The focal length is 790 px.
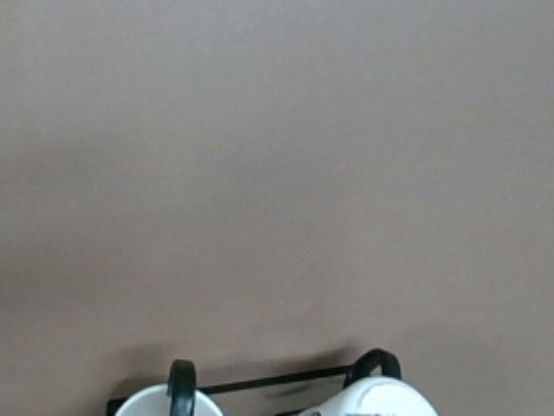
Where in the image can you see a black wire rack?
(273, 396)

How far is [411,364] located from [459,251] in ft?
0.348

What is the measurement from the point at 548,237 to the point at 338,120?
208 mm

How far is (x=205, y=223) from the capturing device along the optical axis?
2.110 ft

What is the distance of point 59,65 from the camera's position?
1.947ft

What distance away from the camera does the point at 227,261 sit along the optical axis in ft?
2.144

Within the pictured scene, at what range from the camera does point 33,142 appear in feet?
1.980

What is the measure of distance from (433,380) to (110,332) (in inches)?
11.07

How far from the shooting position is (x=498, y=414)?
2.389 feet

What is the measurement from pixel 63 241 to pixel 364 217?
0.816 feet

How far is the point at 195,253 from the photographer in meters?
0.647

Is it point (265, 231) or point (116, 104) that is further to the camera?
point (265, 231)

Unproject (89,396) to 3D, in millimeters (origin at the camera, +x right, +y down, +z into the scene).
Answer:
(-159, 160, 660)

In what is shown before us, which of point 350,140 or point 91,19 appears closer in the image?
point 91,19

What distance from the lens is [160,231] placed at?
638mm

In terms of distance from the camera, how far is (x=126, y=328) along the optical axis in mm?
652

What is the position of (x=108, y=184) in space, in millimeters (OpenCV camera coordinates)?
(-137, -19, 622)

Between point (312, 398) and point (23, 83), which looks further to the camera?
point (312, 398)
